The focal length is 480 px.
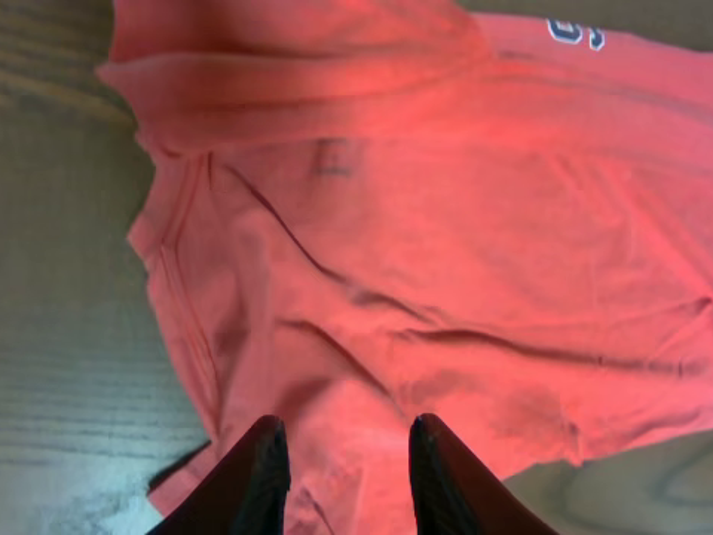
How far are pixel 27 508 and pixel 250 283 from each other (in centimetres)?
15.6

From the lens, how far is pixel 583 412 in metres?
0.345

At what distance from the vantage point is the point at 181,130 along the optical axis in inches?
9.96

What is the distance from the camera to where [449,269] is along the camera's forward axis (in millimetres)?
315

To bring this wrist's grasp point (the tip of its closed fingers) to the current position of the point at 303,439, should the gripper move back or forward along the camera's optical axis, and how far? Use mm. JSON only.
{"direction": "forward", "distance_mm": 159}

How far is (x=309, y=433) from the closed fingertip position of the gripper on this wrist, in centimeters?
17.0

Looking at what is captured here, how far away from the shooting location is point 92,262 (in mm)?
249

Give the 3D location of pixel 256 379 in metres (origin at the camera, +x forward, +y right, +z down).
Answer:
(0.258, -0.054, 0.060)

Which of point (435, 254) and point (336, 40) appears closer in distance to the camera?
point (336, 40)

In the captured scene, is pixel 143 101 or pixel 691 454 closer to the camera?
pixel 143 101

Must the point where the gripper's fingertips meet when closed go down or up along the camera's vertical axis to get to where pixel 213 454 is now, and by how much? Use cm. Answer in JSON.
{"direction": "down", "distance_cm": 6.8}

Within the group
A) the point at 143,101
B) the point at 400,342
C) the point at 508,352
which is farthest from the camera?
the point at 508,352

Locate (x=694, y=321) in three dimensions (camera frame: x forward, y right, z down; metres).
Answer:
(0.387, 0.270, 0.043)

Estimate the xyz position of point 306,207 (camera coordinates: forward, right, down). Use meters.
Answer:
(0.288, -0.030, -0.036)

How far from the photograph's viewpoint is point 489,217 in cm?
32.8

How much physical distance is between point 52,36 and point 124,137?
6.2 centimetres

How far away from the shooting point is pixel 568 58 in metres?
0.359

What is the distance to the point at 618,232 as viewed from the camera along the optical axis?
0.365 metres

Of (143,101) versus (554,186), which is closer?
(143,101)

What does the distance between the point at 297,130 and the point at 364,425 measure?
0.173 meters

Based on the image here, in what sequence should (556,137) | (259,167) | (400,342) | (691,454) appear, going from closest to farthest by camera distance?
(259,167) < (400,342) < (556,137) < (691,454)

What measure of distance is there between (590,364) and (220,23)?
0.329 metres

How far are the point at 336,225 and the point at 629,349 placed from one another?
24.3cm

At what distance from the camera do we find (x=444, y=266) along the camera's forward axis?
315 millimetres

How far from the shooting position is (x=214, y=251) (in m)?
0.269

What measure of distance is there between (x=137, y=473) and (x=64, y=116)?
191 millimetres

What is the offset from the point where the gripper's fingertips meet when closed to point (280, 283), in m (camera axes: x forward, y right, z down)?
(0.185, -0.042, -0.025)
